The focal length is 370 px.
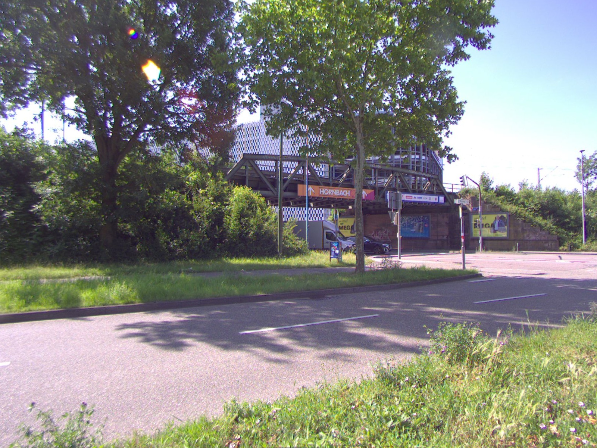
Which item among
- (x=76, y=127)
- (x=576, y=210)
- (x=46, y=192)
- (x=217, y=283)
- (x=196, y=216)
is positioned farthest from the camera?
(x=576, y=210)

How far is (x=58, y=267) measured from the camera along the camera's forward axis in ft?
46.9

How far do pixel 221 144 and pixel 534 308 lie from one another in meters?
14.0

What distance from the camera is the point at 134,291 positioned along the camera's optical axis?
27.9ft

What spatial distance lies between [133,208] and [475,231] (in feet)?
122

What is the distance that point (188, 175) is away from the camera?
25.8 metres

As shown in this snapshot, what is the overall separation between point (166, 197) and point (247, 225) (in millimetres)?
4915

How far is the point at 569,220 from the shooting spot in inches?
1601

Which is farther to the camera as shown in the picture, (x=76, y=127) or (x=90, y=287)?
(x=76, y=127)

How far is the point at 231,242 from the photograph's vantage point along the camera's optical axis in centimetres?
2160

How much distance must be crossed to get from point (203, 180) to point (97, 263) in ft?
31.7

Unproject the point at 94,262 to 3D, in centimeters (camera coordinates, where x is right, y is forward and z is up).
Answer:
(-985, 1764, -179)

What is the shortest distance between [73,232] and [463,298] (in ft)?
60.9

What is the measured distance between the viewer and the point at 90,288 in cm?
843

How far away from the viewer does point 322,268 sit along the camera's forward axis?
584 inches

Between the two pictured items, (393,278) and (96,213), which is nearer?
(393,278)

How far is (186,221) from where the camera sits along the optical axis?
22217 mm

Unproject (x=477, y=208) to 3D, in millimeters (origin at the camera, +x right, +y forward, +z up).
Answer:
(17190, 35480, 1397)

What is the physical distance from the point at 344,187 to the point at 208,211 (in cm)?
1761

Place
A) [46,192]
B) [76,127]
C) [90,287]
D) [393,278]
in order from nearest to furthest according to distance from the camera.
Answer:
[90,287], [393,278], [46,192], [76,127]

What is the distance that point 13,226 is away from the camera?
17.7 m

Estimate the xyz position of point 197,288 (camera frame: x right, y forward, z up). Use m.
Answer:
(-2.61, 9.46, -1.60)

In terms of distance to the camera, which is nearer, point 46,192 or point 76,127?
point 46,192
